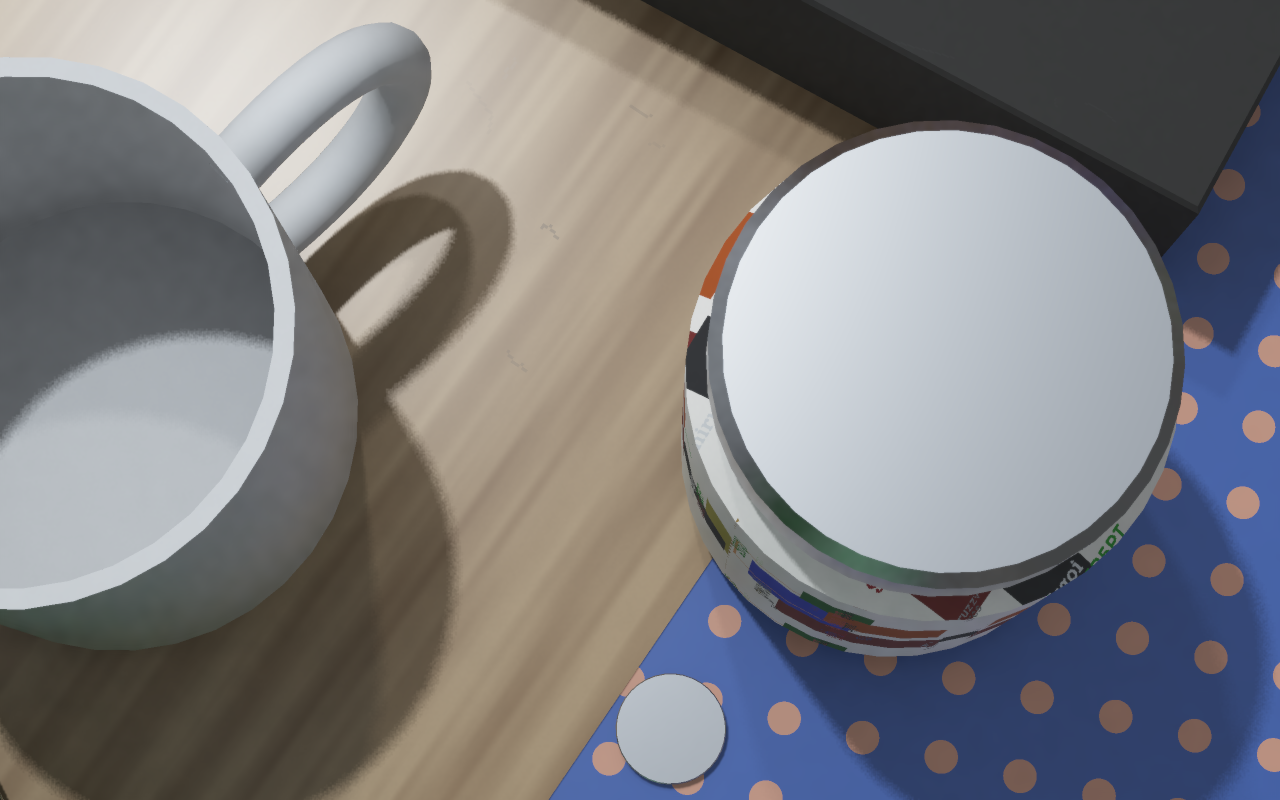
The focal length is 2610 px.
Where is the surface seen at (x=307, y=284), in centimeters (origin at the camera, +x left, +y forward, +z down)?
(5.2, 40.7, -1.8)

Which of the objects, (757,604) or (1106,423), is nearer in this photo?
(1106,423)

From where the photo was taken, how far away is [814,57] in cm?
44.8

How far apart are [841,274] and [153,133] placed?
11.5cm

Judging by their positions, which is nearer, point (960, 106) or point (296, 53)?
point (960, 106)

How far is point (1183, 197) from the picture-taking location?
0.42 m

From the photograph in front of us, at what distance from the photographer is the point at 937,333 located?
0.36m

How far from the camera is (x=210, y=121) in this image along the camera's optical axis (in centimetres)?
46.8

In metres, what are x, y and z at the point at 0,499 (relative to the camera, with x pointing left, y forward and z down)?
(0.111, 0.453, 0.017)

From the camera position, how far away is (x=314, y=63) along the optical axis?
0.40 m

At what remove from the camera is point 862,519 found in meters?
0.35

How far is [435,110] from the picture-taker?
46.8 centimetres

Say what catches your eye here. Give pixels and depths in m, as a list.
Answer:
- coin (670,729): 0.448 m

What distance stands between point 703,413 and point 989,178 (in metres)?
0.05

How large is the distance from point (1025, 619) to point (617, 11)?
0.13 meters

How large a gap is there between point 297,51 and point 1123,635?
0.18 metres

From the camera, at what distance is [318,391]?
40.7 centimetres
